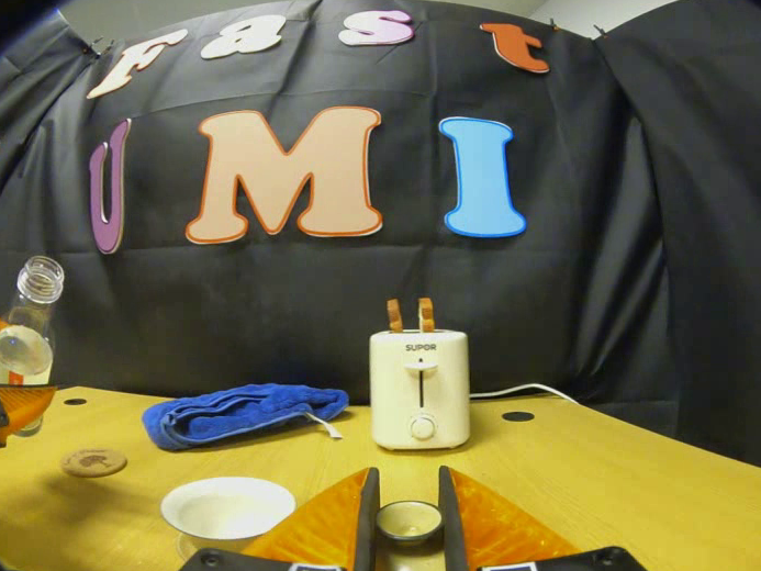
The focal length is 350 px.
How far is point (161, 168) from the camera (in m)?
0.551
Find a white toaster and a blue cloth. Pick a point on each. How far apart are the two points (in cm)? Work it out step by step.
White toaster: at (418, 361), depth: about 44.3 cm
Blue cloth: at (185, 422), depth: about 39.6 cm
Gap in the image plane: about 33.6 cm
Depth gap = 44.3 - 39.6 = 4.7 cm
Straight-line distance = sqrt(gap in the image plane^2 + depth gap^2) = sqrt(33.6^2 + 4.7^2) = 33.9 cm
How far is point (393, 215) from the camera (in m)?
0.667
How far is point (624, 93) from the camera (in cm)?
68.8
